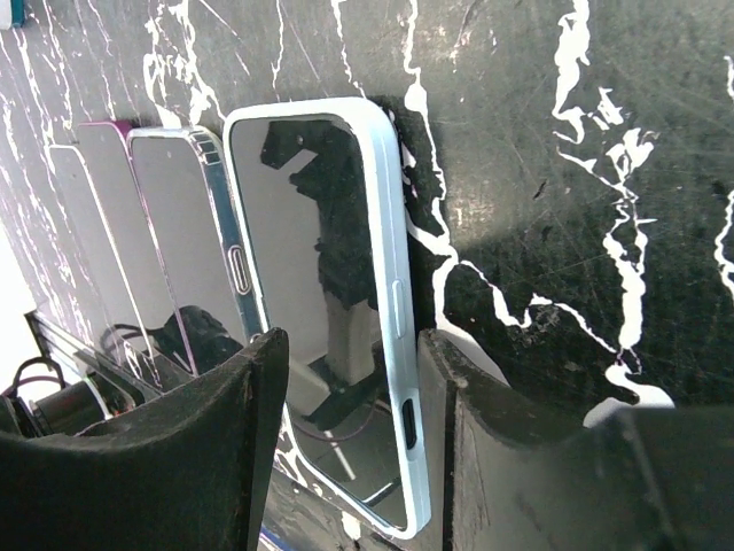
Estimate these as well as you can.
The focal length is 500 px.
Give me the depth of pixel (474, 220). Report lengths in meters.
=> It's roughly 0.125 meters from the lens.
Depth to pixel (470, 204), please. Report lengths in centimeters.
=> 12.5 centimeters or so.
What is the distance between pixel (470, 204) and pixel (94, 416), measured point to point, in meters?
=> About 0.496 meters.
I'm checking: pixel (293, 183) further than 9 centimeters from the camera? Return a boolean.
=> True
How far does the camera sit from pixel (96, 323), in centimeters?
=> 46.0 centimeters or so.
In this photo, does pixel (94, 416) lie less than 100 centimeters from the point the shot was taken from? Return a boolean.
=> True
